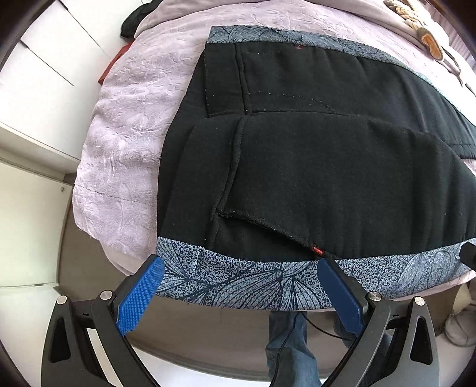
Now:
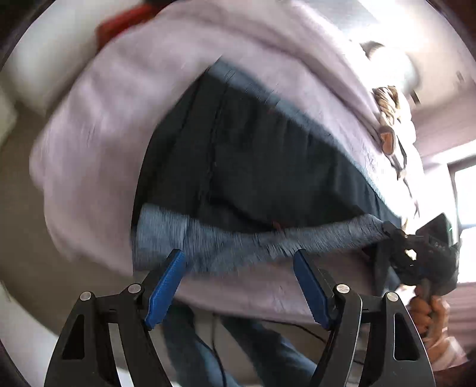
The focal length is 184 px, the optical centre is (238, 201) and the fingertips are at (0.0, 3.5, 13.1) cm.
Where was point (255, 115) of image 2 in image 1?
[283, 58]
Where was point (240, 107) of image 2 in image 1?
[262, 55]
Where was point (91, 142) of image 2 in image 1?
[114, 164]
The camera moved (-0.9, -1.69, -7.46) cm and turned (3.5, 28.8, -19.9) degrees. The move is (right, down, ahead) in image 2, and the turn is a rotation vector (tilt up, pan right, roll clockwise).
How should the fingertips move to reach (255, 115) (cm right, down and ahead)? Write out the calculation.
In image 1: (283, 58)
Lens distortion: too large to triangulate
Estimated depth ≈ 28.8 cm
Right of the camera ≈ 2.9 cm
Down from the camera ≈ -14.7 cm
Offset = (right, down, depth) − fingertips = (2.9, -14.7, 28.8) − (0.0, 3.5, 13.1) = (2.9, -18.2, 15.7) cm
Between the fingers? no
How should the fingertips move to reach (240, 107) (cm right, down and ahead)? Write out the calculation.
In image 1: (262, 55)
Lens distortion: too large to triangulate
Estimated depth ≈ 27.9 cm
Right of the camera ≈ 0.4 cm
Down from the camera ≈ -15.7 cm
Offset = (right, down, depth) − fingertips = (0.4, -15.7, 27.9) − (0.0, 3.5, 13.1) = (0.4, -19.2, 14.8) cm
Between the fingers? no
